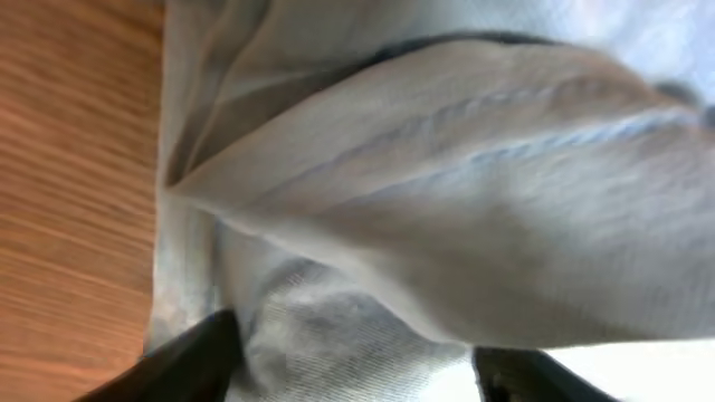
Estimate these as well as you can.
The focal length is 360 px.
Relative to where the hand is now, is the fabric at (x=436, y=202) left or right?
The lateral correction needed for the fabric at (x=436, y=202) is to the right.
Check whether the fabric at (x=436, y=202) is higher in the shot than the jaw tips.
Yes.
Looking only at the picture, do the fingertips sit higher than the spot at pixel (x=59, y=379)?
Yes.
